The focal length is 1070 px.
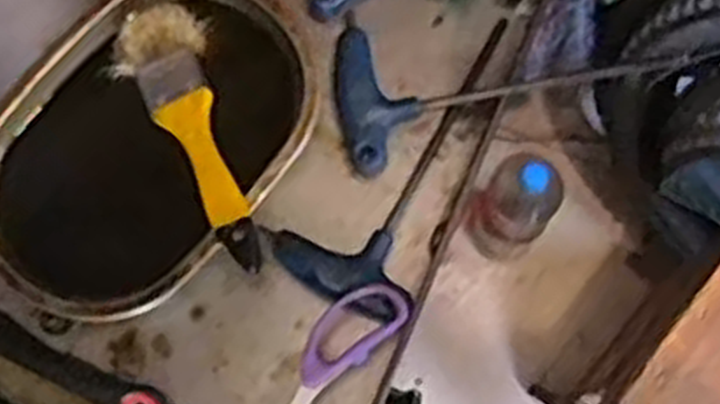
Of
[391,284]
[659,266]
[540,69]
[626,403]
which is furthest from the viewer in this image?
[659,266]

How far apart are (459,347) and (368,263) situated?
2.850 ft

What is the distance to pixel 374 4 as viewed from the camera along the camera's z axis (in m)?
0.654

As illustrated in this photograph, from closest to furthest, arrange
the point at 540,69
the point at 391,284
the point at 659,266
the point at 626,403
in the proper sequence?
the point at 391,284 → the point at 626,403 → the point at 540,69 → the point at 659,266

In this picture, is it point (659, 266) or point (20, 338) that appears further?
point (659, 266)

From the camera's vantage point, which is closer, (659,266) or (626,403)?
(626,403)

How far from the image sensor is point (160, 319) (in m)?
0.614

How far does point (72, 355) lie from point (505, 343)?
2.995 feet

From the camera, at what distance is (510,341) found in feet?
4.735

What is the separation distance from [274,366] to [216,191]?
10.5cm

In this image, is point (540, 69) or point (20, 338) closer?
point (20, 338)

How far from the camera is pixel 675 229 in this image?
138.3 cm

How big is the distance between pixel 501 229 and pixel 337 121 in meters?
0.663

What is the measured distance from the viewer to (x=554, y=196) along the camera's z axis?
3.988 ft

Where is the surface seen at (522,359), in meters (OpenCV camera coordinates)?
(0.221, 0.213, 1.435)

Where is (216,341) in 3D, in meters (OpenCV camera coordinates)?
(-0.083, 0.081, 0.612)

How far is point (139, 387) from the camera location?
0.604m

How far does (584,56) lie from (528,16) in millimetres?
611

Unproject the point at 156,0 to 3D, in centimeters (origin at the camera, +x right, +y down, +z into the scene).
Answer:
(-12.1, -12.0, 64.8)

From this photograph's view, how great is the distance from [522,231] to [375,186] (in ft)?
2.176

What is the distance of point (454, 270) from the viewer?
4.868 feet

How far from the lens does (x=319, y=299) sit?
61.1cm

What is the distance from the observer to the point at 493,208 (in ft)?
4.145
